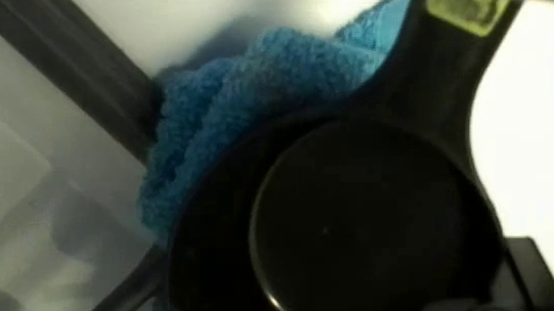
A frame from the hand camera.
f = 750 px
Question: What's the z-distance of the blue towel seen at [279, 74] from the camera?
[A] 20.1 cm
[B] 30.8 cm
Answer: A

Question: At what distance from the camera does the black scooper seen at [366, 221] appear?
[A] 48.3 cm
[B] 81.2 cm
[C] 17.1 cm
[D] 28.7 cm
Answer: C

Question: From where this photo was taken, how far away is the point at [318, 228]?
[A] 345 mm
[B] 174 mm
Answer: B

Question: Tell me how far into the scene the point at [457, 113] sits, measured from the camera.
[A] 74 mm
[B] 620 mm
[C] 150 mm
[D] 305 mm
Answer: C

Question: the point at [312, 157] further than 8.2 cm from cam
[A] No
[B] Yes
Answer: B

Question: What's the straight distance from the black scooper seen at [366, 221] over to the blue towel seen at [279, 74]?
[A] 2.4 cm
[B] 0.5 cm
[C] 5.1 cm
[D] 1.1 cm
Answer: C

